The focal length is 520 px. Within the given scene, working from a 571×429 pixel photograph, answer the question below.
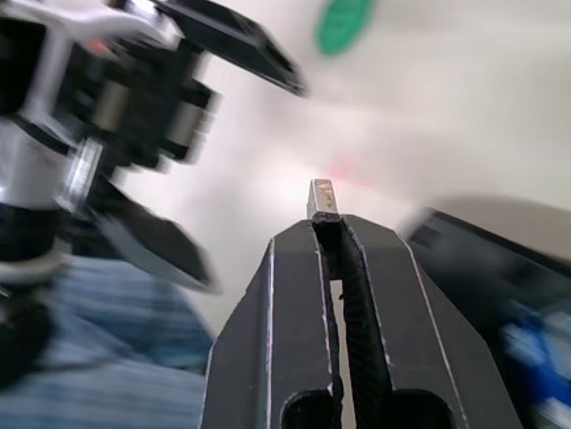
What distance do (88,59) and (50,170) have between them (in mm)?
116

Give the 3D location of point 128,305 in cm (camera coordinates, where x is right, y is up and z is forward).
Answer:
(-30.3, -17.4, 97.7)

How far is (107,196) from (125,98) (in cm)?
4.5

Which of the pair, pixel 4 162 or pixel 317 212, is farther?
pixel 4 162

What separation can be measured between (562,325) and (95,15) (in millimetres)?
206

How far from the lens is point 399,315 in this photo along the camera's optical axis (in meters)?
0.067

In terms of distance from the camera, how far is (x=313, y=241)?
0.274ft

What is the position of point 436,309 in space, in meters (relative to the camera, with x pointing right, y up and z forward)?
(0.020, -0.013, 0.069)

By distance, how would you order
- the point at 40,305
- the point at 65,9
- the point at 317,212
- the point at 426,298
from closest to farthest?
the point at 426,298, the point at 317,212, the point at 65,9, the point at 40,305

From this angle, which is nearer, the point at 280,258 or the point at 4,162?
the point at 280,258

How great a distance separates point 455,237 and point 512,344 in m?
0.040

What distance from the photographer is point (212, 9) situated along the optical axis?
21.2cm

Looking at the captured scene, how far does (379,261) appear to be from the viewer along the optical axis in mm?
76

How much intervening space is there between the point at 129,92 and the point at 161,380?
730mm

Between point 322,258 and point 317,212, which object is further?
point 317,212

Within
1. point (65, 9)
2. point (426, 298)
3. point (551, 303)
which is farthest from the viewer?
point (65, 9)

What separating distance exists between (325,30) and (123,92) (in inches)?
6.37

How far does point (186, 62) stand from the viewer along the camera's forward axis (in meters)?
0.213

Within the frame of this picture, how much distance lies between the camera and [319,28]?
1.062 ft

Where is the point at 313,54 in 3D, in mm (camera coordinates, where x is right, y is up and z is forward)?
(17, 101, 320)

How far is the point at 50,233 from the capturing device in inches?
12.59

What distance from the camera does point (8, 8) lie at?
0.182 meters

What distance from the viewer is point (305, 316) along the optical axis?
67 mm
